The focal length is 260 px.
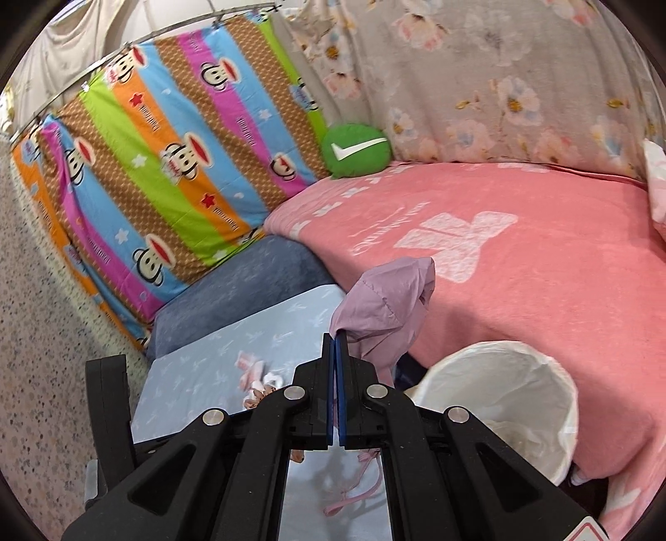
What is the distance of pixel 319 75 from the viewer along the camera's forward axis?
0.987 metres

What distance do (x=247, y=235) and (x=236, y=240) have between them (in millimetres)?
56

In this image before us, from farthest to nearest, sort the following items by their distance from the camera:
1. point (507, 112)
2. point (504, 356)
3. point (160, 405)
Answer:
point (507, 112) → point (160, 405) → point (504, 356)

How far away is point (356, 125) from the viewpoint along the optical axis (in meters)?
1.171

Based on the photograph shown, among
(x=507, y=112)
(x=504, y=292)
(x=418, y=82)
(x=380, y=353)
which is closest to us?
(x=380, y=353)

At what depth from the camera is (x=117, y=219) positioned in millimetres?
760

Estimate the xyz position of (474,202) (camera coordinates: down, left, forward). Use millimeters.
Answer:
(-211, -377, 602)

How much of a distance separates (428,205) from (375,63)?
71.7 cm

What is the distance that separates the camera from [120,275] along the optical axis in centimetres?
81.8

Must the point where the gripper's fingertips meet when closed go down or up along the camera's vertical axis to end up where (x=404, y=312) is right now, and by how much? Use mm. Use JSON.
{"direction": "up", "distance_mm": 19}

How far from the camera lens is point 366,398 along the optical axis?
0.250 feet

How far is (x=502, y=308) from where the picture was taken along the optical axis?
0.334m

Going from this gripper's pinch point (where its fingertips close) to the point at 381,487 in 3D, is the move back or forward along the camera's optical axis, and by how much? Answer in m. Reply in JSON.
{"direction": "forward", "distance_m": 0.108}

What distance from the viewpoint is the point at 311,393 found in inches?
3.25

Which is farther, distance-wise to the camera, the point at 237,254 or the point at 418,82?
the point at 237,254

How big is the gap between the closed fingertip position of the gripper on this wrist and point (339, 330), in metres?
0.012

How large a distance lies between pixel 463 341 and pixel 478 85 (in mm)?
813

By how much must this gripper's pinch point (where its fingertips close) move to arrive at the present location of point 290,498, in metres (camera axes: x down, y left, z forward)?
(0.264, 0.062, 0.127)

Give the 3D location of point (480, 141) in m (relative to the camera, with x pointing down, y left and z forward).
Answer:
(-0.520, -0.544, 0.753)

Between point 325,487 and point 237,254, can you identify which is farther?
point 237,254

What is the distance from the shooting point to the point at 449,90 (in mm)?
674

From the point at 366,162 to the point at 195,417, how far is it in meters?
1.229

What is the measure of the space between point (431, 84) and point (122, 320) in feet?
5.286

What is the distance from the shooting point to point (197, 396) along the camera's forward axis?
1.582ft

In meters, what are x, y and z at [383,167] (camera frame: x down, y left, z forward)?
(-0.564, -0.247, 1.198)

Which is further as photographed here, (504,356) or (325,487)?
(504,356)

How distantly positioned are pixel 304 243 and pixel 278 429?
0.864 metres
